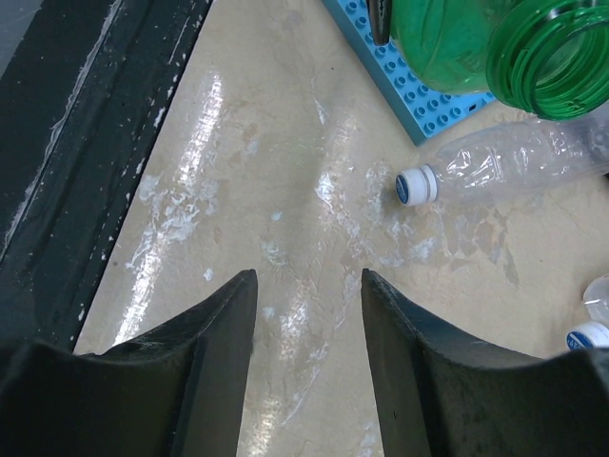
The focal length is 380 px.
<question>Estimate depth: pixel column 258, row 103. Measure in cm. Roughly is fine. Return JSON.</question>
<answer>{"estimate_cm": 32}</answer>
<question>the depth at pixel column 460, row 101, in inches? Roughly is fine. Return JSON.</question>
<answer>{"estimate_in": 13}</answer>
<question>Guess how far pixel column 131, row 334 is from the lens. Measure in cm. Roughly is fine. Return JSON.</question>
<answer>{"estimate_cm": 27}</answer>
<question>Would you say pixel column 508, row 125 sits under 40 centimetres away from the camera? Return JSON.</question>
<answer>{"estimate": true}</answer>
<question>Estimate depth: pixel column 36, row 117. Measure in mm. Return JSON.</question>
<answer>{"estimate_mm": 268}</answer>
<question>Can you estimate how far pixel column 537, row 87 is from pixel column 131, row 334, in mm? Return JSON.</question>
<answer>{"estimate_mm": 275}</answer>
